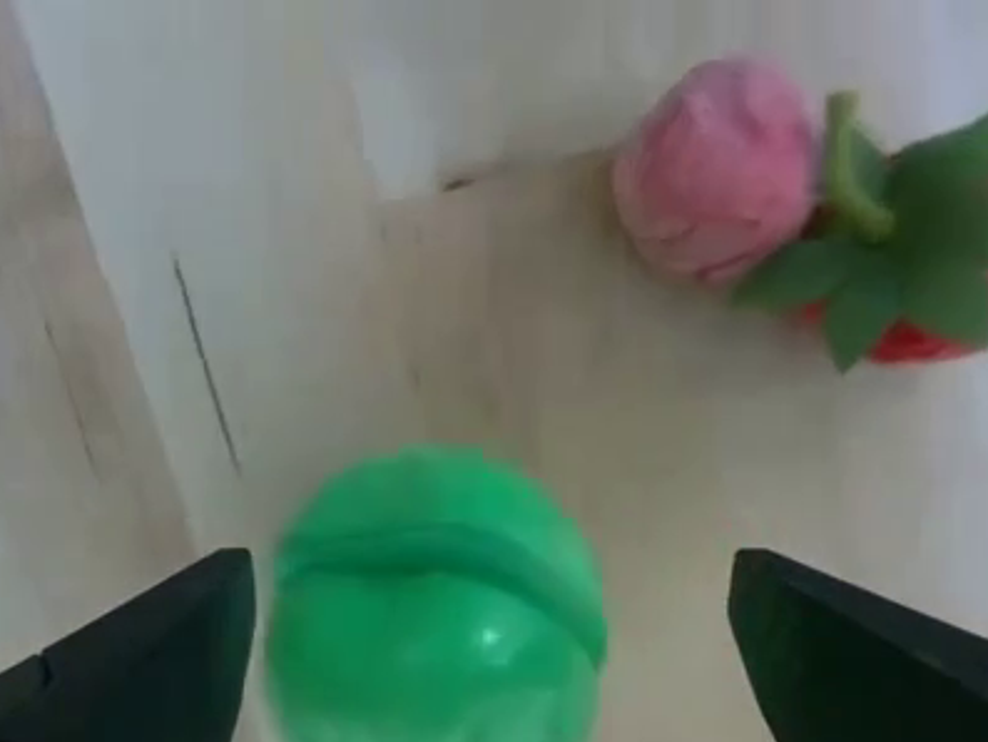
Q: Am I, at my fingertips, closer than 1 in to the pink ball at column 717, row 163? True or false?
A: false
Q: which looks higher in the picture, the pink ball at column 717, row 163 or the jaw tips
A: In the picture, the pink ball at column 717, row 163 appears higher than the jaw tips.
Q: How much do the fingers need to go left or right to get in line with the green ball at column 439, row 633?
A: About 1.1 cm left.
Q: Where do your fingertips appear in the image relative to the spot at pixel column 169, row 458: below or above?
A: In the image, the fingertips are below the spot at pixel column 169, row 458.
